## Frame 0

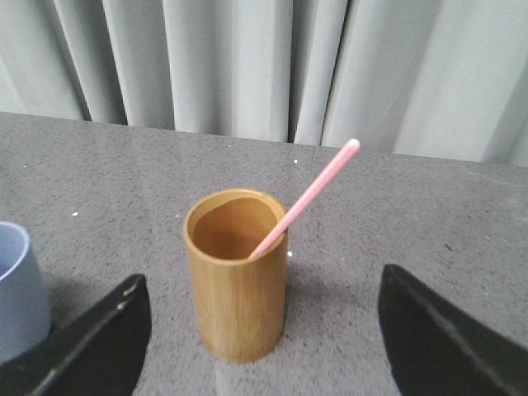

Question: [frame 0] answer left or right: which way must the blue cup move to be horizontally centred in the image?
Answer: Right

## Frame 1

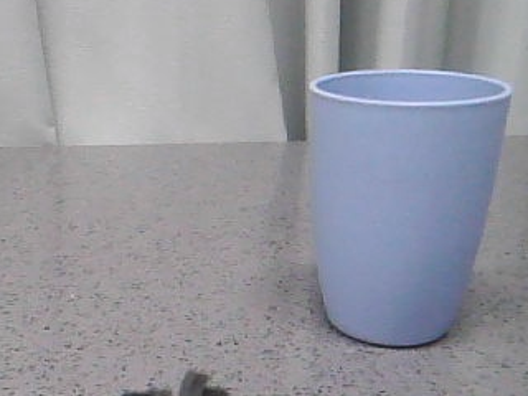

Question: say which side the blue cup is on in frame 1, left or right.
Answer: Right

